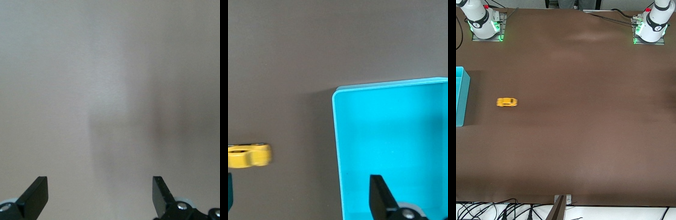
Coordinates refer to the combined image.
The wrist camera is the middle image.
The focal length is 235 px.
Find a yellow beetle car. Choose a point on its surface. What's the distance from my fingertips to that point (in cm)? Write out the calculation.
Where the fingertips would meet: pixel (302, 179), depth: about 16.4 cm
Yellow beetle car: pixel (245, 156), depth: about 49.9 cm
Ahead = object depth - fingertip depth = 49.9 - 16.4 = 33.5 cm
Right of the fingertips: about -14.6 cm
Down from the fingertips: about 7.2 cm
Straight-line distance = sqrt(ahead^2 + right^2 + down^2) = sqrt(33.5^2 + (-14.6)^2 + 7.2^2) = 37.2 cm
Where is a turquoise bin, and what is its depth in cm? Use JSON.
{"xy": [404, 149], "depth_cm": 50.4}
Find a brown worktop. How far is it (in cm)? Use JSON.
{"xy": [275, 21], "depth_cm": 46.5}
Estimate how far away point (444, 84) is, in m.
0.472
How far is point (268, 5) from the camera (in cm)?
46.0
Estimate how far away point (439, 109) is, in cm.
48.5
